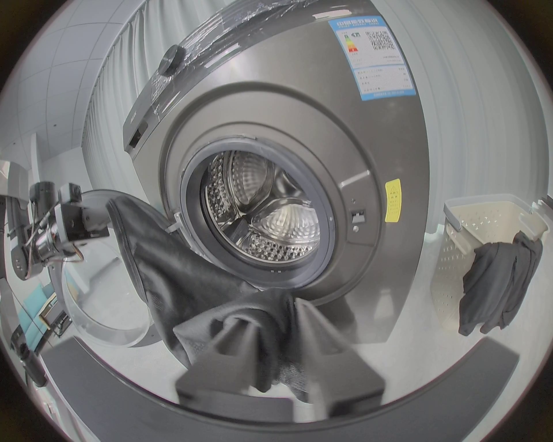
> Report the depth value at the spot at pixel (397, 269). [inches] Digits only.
7.7
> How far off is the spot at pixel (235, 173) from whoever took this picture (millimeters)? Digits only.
566
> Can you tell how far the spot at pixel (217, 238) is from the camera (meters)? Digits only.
0.398
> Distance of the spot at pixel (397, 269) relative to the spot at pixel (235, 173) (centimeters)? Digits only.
58.3
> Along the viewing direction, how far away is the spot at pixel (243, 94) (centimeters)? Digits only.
15.7
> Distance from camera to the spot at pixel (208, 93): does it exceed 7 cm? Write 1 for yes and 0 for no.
1
